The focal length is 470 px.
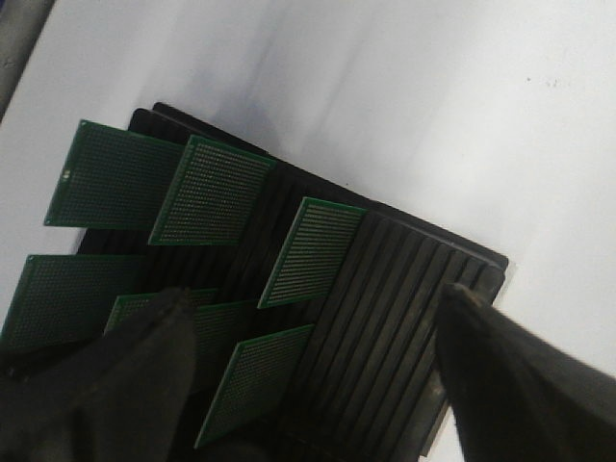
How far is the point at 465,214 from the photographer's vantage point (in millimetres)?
315

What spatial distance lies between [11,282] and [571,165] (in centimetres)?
40.8

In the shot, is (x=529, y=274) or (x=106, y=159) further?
(x=529, y=274)

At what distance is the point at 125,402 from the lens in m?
0.080

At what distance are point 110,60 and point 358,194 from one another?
0.699 ft

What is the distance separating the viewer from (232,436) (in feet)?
0.884

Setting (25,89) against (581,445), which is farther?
(25,89)

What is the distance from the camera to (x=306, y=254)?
0.249 meters

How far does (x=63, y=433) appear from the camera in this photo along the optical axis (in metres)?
0.065

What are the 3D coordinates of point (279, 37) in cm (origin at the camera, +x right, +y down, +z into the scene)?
(-2.1, -12.3, 33.8)

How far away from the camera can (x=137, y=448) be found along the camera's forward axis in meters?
0.087

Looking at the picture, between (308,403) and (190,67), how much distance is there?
0.246 meters

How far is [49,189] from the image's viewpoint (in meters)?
0.358

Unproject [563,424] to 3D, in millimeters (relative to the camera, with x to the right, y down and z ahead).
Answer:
(37, 31, 69)

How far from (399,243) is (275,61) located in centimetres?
15.7

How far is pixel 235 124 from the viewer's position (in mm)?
340

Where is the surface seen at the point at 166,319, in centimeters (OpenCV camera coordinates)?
(-2.9, 2.3, 9.8)

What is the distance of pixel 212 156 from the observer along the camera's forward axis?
0.818 ft

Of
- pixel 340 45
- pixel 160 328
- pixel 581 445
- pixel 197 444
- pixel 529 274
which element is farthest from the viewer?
pixel 340 45

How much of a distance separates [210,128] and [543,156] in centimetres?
22.7

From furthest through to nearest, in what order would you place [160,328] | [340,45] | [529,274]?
[340,45]
[529,274]
[160,328]

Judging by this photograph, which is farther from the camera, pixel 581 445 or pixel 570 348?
pixel 570 348

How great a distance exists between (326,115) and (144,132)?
0.404 ft
